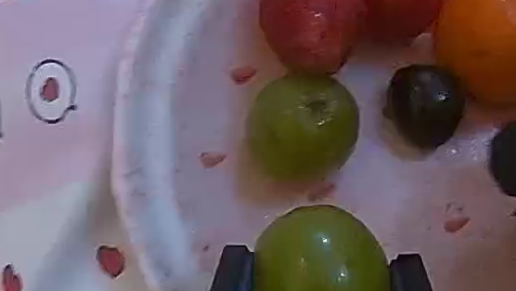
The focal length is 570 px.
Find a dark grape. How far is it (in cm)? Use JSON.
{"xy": [425, 104], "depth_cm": 17.0}
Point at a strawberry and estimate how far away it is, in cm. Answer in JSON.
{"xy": [312, 11], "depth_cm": 15.5}
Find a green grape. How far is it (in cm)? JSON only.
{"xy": [303, 127], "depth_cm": 14.7}
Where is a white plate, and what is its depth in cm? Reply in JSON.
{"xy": [168, 95], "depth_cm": 15.0}
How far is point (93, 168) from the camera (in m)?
0.144
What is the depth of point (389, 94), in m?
0.175
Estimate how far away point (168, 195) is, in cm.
14.0
